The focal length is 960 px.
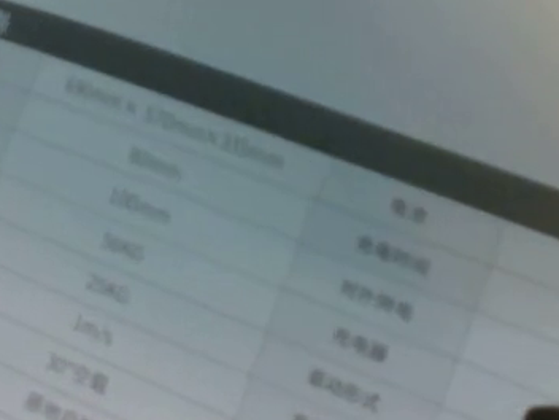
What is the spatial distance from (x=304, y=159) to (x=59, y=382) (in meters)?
0.059

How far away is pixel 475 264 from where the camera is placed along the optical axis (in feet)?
0.531

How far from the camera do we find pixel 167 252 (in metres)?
0.171

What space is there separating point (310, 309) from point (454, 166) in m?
0.034

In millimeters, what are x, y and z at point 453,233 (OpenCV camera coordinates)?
(29, 4, 163)

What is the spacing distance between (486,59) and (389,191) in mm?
28

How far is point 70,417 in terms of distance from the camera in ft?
0.555

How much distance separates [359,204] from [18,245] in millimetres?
63

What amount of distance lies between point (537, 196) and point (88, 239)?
0.256 ft

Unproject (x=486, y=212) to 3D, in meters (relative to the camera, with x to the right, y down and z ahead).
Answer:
(0.034, 0.000, 0.163)

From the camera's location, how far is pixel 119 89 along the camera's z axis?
0.177 meters

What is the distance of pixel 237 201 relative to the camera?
17.0cm

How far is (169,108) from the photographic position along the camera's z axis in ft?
0.574

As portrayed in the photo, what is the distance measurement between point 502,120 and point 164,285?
0.064 meters

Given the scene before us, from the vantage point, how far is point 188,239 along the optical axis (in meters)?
0.170

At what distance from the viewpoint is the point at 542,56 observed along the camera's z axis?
0.166 metres

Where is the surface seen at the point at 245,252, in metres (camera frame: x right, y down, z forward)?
(-0.006, 0.007, 0.168)

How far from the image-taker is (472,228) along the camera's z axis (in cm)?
16.3
